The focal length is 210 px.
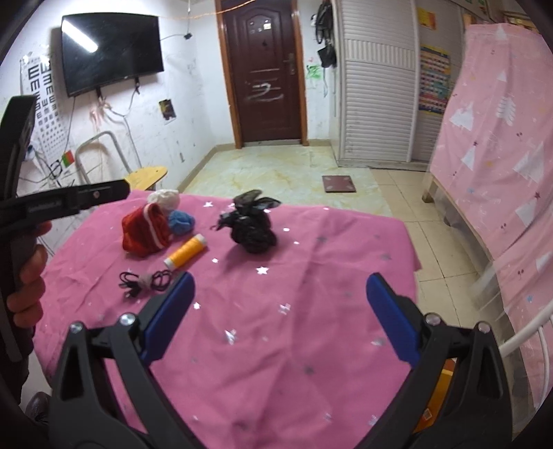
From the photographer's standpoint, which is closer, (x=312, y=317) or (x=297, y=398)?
(x=297, y=398)

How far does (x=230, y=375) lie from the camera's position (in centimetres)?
13.1

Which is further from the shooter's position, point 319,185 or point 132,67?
point 319,185

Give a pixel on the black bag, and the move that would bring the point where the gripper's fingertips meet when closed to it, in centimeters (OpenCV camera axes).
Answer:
(250, 225), offset (-3.3, -2.9, 9.8)

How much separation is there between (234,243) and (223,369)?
0.146 m

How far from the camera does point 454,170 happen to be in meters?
1.018

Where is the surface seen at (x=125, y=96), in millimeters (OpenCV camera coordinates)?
(-1055, -830, 982)

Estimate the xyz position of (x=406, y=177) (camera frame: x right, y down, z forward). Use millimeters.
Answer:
(1222, -395, 1777)

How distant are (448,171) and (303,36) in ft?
6.319

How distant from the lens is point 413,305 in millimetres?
75

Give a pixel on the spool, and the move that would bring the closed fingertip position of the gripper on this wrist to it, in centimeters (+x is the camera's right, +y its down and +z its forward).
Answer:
(184,255), offset (-11.0, 0.7, 9.5)

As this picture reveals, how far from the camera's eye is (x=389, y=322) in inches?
3.07

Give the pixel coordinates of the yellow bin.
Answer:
(433, 397)

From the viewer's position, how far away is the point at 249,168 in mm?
2114

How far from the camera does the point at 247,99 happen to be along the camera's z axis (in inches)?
87.95

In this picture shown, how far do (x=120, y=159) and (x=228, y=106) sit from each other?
1596 millimetres

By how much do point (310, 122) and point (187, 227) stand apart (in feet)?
7.888

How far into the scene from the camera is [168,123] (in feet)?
5.105

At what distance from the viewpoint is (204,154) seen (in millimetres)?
2324

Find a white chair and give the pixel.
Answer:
(525,331)

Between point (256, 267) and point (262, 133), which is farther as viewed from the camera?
point (262, 133)
